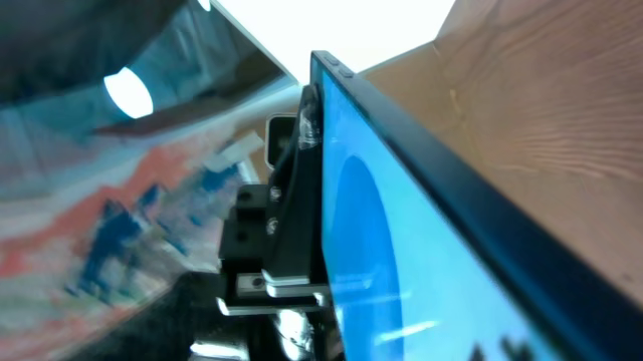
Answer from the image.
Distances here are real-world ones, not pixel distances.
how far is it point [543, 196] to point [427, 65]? Around 0.452 meters.
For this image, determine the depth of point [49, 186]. Around 0.944 meters.
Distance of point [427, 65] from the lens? Around 0.861 meters.
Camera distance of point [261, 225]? Around 0.170 meters.
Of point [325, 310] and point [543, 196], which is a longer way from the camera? Point [543, 196].
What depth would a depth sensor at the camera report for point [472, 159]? Around 0.858 meters.
